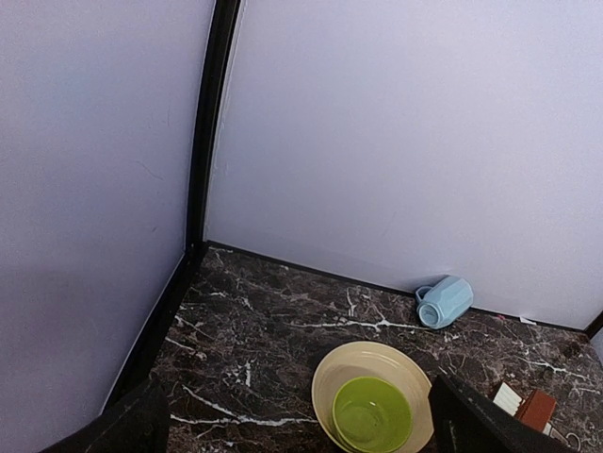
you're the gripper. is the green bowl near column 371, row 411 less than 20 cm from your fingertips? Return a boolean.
False
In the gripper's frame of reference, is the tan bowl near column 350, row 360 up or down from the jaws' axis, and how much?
The up/down offset of the tan bowl near column 350, row 360 from the tool axis, in the gripper's own frame, is 287 mm down.
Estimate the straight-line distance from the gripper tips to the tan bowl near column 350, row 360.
Estimated at 408 mm.
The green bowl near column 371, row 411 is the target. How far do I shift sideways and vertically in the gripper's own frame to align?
Move the gripper 104 mm right and 300 mm down.
